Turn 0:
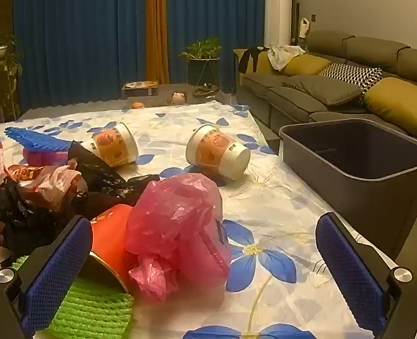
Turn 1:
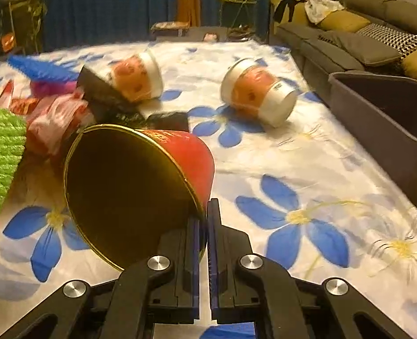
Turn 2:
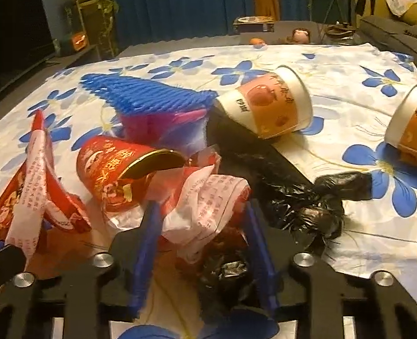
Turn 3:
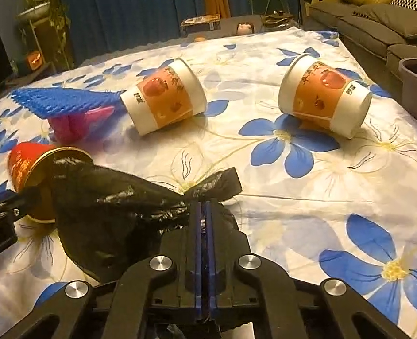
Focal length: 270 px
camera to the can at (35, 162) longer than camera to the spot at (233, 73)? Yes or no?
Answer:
no
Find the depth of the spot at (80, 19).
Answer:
around 2.72 m
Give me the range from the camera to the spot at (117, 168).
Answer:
around 0.27 m
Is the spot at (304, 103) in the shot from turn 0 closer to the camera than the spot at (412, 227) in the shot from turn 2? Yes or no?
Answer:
no
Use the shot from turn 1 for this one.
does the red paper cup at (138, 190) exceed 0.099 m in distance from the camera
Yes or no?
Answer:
yes
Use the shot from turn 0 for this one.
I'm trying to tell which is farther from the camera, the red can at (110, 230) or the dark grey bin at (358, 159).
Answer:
the dark grey bin
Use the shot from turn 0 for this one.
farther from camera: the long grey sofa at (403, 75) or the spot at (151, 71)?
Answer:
the spot at (151, 71)
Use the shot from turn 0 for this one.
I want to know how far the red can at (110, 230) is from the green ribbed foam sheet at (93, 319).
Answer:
around 0.08 m
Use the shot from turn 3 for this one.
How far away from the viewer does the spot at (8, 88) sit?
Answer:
around 1.54 m
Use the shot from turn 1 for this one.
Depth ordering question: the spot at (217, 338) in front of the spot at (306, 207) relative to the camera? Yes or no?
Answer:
yes
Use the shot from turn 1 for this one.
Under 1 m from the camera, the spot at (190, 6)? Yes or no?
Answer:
no
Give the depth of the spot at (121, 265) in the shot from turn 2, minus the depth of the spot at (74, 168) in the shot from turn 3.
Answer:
-0.06 m
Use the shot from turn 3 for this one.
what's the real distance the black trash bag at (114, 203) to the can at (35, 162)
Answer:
around 0.11 m
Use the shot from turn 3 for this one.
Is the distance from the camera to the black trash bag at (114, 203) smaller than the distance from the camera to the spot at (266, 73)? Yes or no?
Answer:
yes
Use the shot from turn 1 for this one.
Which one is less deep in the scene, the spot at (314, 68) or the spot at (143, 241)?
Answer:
the spot at (143, 241)
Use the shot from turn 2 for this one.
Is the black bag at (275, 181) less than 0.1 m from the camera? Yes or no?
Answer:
no
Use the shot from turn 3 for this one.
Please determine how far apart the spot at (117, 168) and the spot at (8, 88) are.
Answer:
around 1.94 m
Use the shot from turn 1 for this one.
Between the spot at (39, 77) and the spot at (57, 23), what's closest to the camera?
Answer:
the spot at (39, 77)
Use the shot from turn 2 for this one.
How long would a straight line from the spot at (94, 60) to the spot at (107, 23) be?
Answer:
around 0.39 m
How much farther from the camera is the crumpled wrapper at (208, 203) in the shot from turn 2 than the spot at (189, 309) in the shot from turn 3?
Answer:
0.05 m
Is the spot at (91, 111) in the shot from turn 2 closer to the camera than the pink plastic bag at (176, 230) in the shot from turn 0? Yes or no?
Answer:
no
